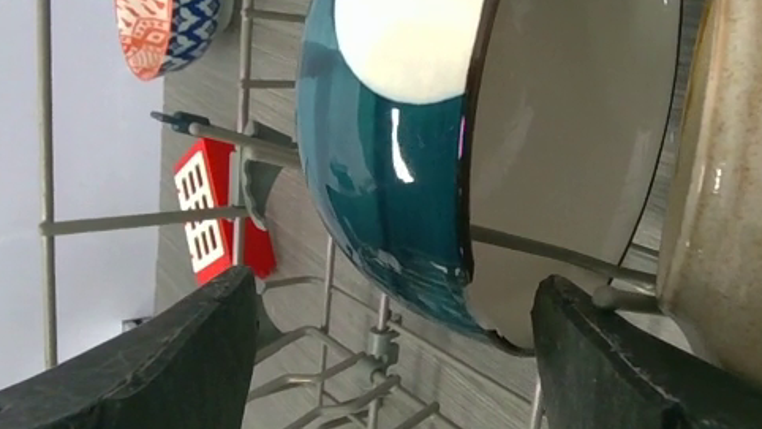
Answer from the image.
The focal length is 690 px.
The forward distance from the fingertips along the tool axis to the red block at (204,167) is 23 centimeters.
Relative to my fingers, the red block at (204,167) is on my left.
